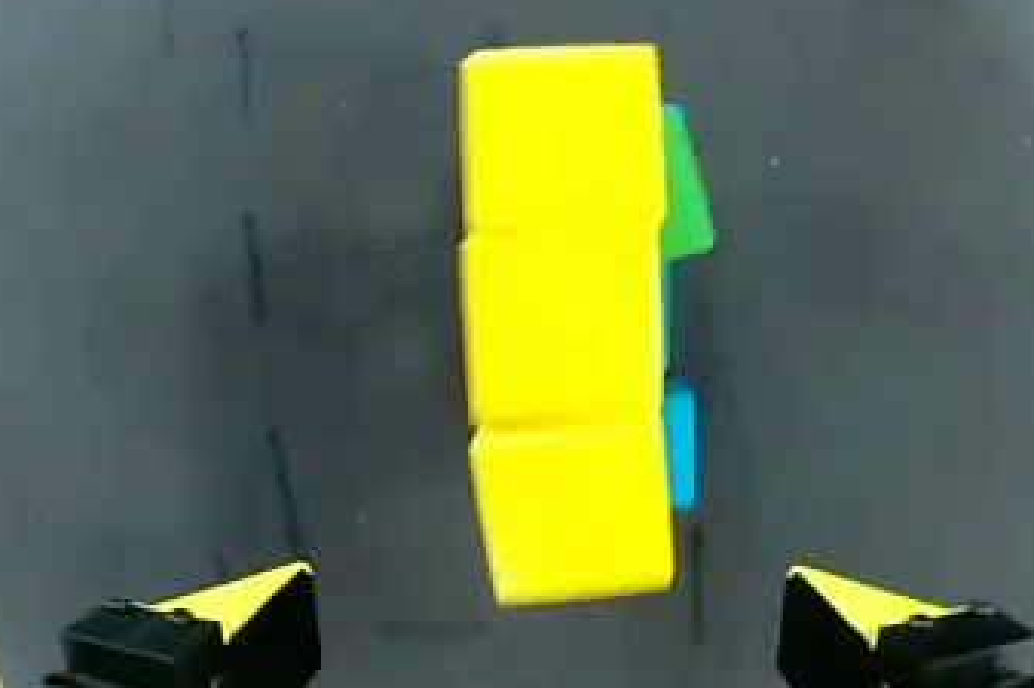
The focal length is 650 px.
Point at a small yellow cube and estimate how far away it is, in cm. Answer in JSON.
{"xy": [561, 310], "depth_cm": 9.9}
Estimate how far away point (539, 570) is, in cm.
10.1
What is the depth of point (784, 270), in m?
0.184
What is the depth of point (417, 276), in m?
0.189
